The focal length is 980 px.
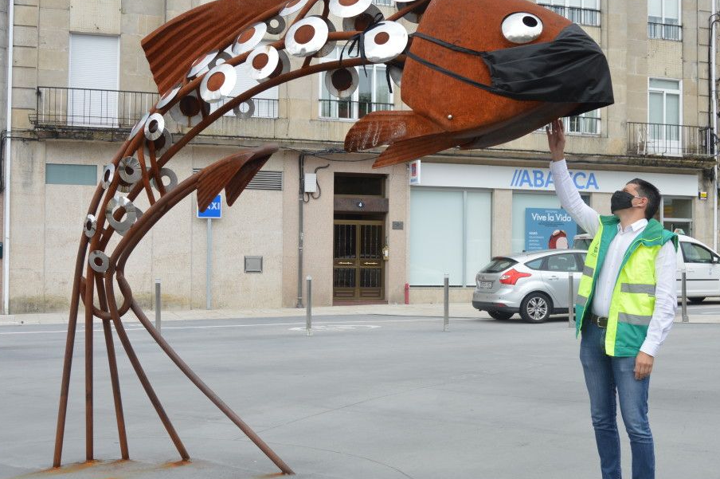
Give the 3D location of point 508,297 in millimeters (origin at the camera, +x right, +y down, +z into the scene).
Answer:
(2859, 1119, 18765)

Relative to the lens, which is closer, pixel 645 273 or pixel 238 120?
pixel 645 273

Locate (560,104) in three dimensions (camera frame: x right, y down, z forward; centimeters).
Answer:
(102, -68, 497)

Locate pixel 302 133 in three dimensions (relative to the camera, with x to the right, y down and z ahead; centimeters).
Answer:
(-154, -282, 2604)

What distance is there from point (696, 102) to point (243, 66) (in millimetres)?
27547

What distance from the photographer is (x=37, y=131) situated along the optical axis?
78.7ft

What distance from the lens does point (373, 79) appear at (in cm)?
2734

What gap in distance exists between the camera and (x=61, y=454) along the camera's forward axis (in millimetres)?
6614

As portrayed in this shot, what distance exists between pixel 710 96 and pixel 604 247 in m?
28.1

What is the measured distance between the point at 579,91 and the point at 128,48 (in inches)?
860

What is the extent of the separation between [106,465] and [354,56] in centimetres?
311

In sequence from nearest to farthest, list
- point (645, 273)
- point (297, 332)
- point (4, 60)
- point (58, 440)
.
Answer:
point (645, 273)
point (58, 440)
point (297, 332)
point (4, 60)

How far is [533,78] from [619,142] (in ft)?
83.6

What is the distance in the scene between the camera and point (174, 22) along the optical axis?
6.38 meters

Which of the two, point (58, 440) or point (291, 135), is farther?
point (291, 135)

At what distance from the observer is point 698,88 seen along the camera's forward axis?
31.1 m

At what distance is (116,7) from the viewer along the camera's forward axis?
2510 cm

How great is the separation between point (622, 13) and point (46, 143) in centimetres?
1713

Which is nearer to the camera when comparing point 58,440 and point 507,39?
point 507,39

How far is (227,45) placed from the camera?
20.5 feet

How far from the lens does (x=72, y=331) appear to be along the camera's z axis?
6.42 metres

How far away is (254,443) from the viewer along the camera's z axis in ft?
22.2

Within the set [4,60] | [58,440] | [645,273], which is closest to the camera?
[645,273]
